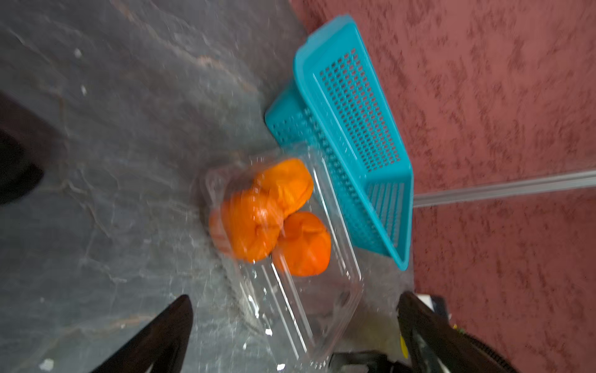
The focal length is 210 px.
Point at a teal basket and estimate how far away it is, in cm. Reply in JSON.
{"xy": [330, 110], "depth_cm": 45.3}
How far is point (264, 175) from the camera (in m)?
0.233
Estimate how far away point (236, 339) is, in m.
0.225
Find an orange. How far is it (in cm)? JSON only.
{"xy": [305, 238], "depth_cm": 23.9}
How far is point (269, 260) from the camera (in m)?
0.275
